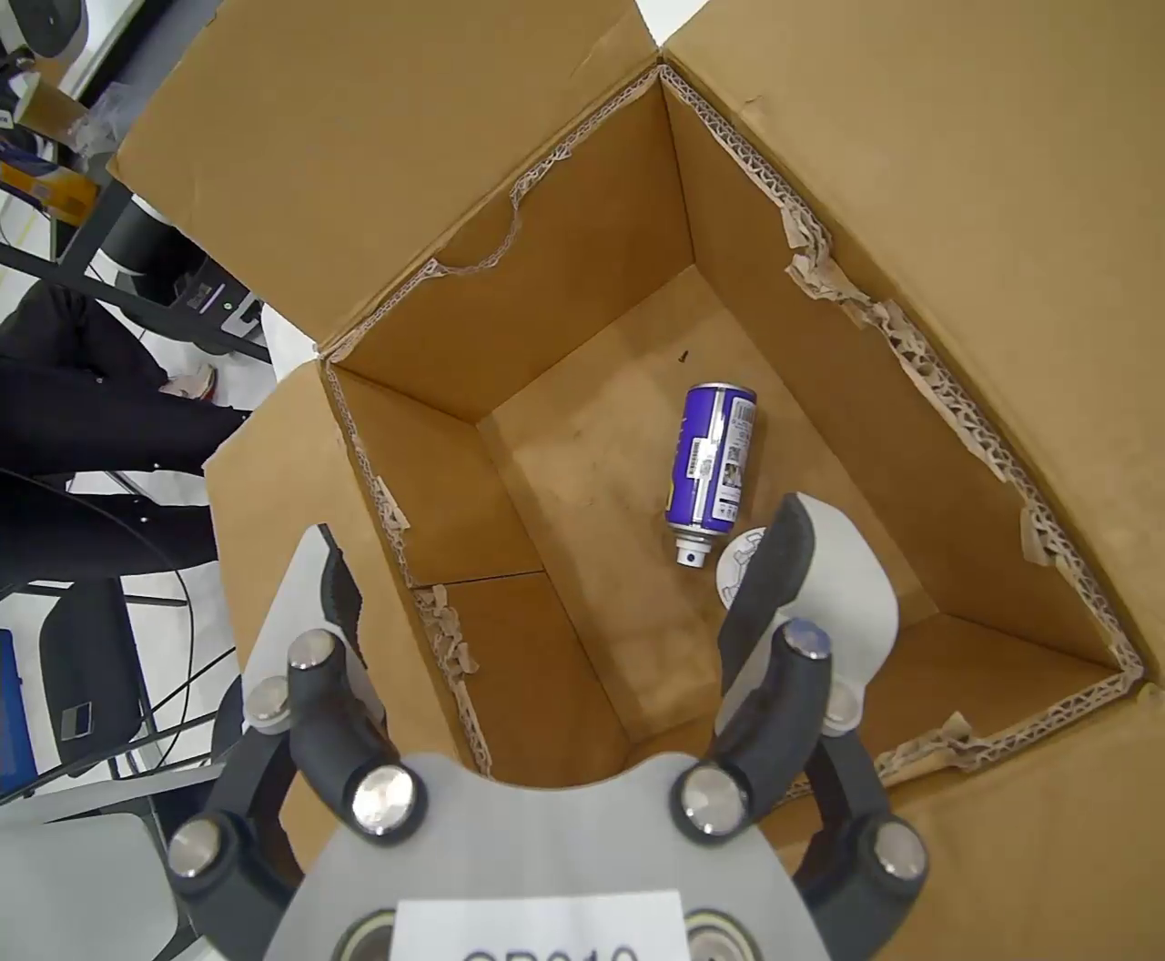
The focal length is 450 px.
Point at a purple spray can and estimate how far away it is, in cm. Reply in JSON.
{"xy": [710, 454], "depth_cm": 27.2}
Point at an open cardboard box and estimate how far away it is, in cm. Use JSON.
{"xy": [363, 137], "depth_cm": 19.5}
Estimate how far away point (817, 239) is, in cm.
15.8
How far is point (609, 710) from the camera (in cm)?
31.3
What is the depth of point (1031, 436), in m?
0.125
